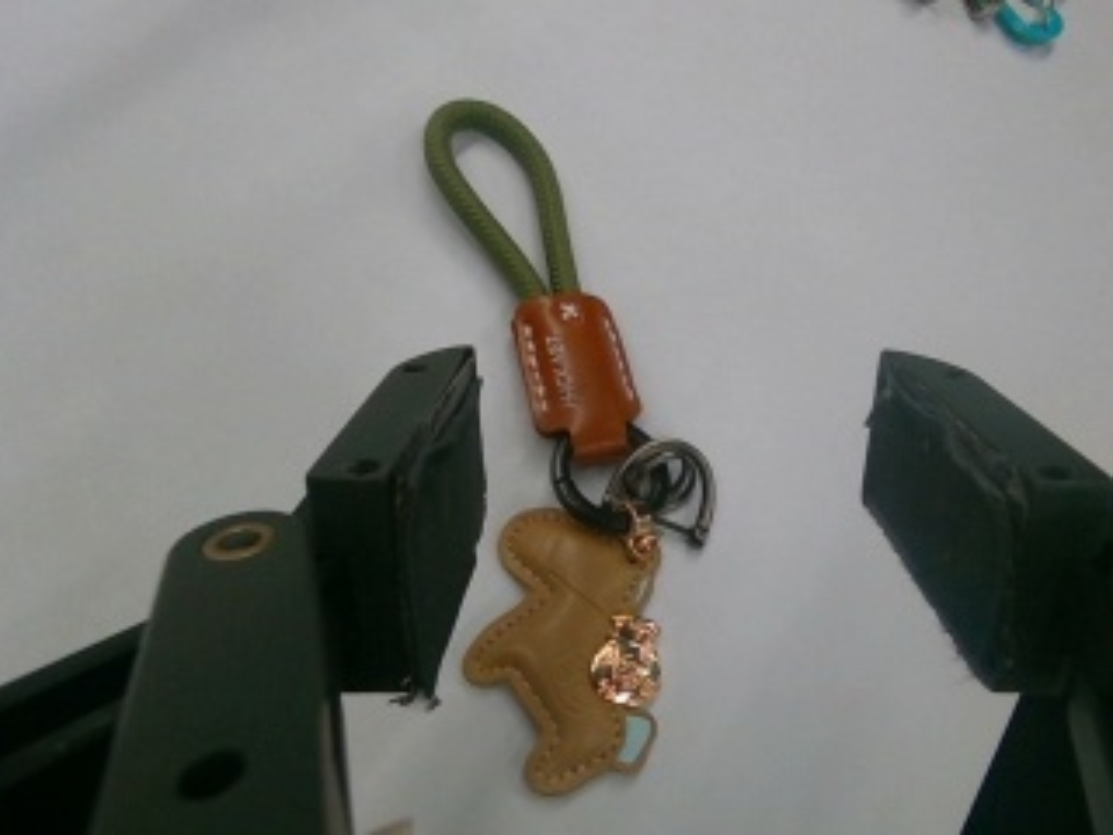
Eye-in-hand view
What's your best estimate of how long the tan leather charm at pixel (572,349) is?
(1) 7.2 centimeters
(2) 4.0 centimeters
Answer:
2
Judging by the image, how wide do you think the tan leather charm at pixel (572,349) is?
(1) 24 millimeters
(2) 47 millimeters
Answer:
1
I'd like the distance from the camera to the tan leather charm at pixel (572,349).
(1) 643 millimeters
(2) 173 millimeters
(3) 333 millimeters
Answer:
2
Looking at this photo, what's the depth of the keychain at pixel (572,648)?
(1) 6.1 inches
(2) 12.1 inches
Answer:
1
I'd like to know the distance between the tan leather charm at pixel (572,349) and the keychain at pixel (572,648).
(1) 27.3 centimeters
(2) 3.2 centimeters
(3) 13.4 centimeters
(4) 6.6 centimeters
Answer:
4
